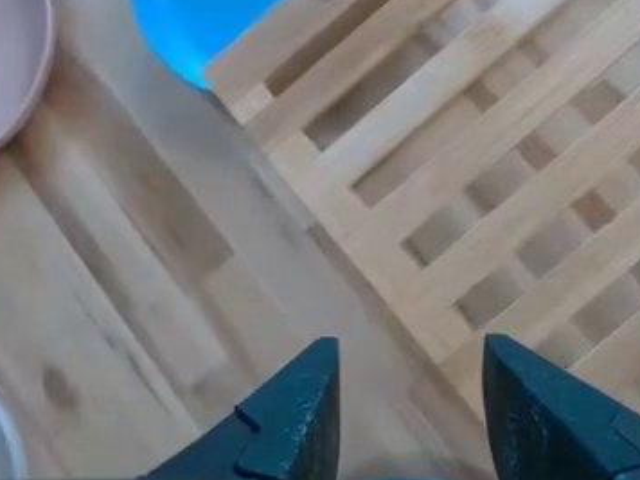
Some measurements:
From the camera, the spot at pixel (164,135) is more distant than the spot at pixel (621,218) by 232 millimeters.
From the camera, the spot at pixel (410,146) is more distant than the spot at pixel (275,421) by 130 millimeters.
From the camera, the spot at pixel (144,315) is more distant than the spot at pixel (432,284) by 204 millimeters.
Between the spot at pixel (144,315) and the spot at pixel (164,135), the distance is 123 millimeters.
